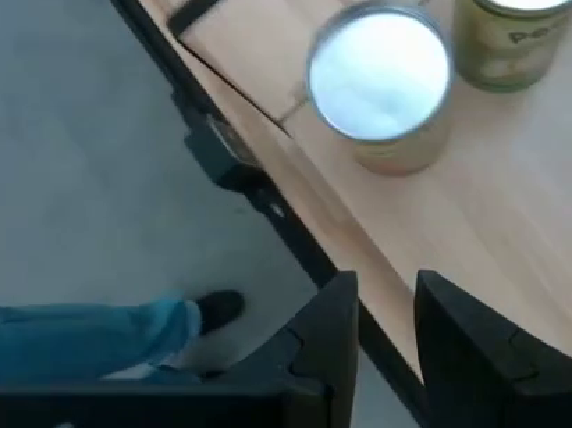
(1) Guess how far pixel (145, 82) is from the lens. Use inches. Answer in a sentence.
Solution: In this image, the depth of pixel (145, 82) is roughly 56.8 inches.
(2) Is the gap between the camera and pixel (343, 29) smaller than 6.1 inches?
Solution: No.
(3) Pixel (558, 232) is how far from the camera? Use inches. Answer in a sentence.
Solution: Pixel (558, 232) sits 10.1 inches from the camera.
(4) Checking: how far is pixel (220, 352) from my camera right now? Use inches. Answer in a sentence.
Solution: The distance between the lens and pixel (220, 352) is 50.6 inches.
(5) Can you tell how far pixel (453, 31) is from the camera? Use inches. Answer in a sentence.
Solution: From the viewpoint of this photo, pixel (453, 31) is 10.4 inches away.
